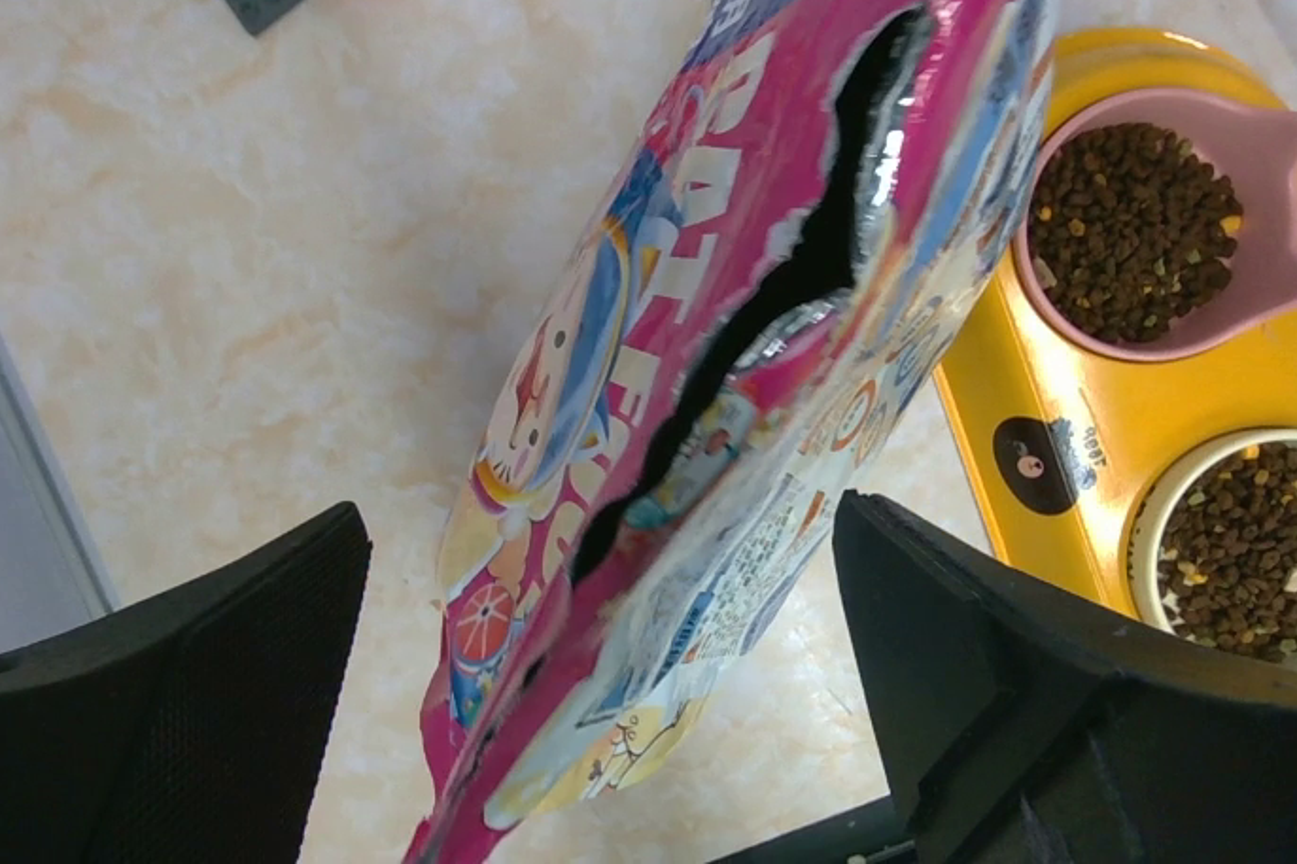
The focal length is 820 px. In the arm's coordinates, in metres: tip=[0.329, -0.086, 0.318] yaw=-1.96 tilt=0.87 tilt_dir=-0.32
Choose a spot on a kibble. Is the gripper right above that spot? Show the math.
Kibble: at (1135, 216)
Spot straight below the gripper: (610, 516)
Offset right in the image ≈ 0.229 m
Offset up in the image ≈ 0.110 m
Image right, in the arm's axes = (cos(yaw), sin(yaw)) = (cos(-1.96), sin(-1.96)) = (-0.379, -0.925)
Image up, in the arm's axes = (-sin(yaw), cos(yaw)) = (0.925, -0.379)
Move = offset right · image right + offset up · image up = 0.229 · (-0.379, -0.925) + 0.110 · (0.925, -0.379) = (0.015, -0.254) m
Goal = tip + move = (0.329, -0.086) + (0.015, -0.254) = (0.344, -0.340) m
Length of the move = √(0.015² + (-0.254)²) = 0.254 m
Lined up (within 0.02 m)? 0.254 ≥ 0.02, so no
